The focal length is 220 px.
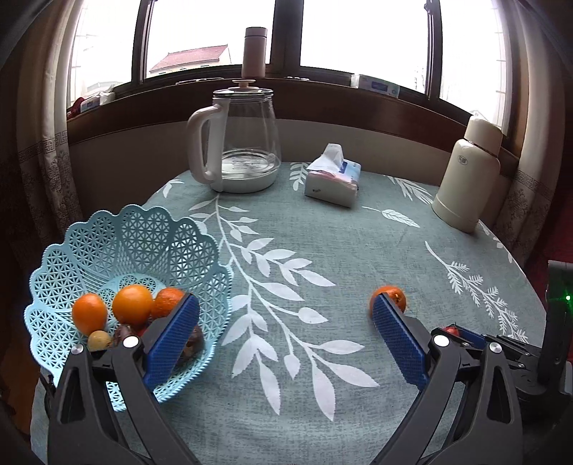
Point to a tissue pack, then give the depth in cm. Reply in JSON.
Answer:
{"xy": [335, 177], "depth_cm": 36.7}

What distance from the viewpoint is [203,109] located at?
0.932 ft

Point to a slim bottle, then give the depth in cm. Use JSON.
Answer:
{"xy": [254, 52], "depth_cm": 43.2}

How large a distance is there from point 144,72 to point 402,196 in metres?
0.936

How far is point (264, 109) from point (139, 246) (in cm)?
29.6

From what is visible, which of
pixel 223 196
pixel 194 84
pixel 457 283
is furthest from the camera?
pixel 194 84

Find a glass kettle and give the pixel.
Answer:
(247, 143)

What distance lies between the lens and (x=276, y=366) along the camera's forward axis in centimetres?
16.2

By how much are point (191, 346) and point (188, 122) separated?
301 mm

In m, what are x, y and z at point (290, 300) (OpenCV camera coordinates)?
(0.006, 0.068, 0.220)

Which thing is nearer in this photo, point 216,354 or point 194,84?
point 216,354

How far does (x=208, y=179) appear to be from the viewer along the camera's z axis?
354 mm

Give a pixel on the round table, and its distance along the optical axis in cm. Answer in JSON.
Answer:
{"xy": [322, 250], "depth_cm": 28.1}

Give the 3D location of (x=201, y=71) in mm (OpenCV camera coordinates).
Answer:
(-277, -544, 546)

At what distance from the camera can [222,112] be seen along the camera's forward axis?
307 millimetres

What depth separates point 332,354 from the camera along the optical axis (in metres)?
0.174

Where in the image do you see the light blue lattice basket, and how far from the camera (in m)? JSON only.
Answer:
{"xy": [118, 240], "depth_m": 0.207}

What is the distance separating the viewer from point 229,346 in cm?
17.4

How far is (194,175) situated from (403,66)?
2.608ft

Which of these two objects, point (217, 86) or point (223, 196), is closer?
point (223, 196)

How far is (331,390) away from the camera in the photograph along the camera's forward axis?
14.6 cm

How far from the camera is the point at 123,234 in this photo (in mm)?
211

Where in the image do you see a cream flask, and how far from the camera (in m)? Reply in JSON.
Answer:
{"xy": [469, 172], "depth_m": 0.311}
